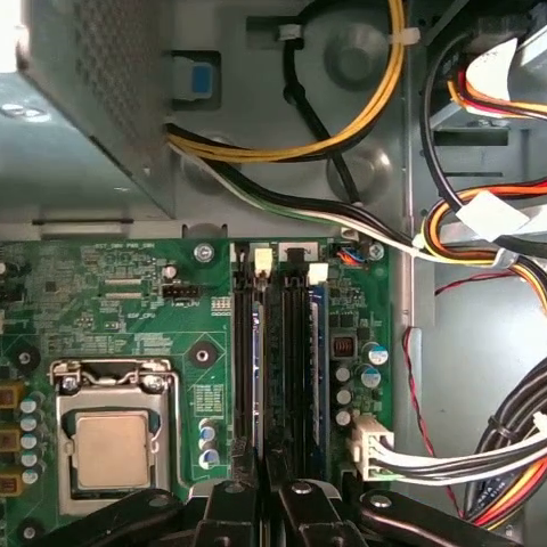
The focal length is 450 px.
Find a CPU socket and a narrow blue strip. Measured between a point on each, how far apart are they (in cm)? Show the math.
CPU socket: pixel (114, 438), depth ~ 18.5 cm
Narrow blue strip: pixel (259, 366), depth ~ 17.5 cm
Offset across the image ~ 6.7 cm
Depth offset = 18.5 - 17.5 = 1.0 cm
Straight-line distance = sqrt(offset across the image**2 + depth offset**2) = sqrt(6.7**2 + 1.0**2) = 6.8 cm
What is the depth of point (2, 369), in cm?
18.9
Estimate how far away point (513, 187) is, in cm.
14.2
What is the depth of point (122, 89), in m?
0.100
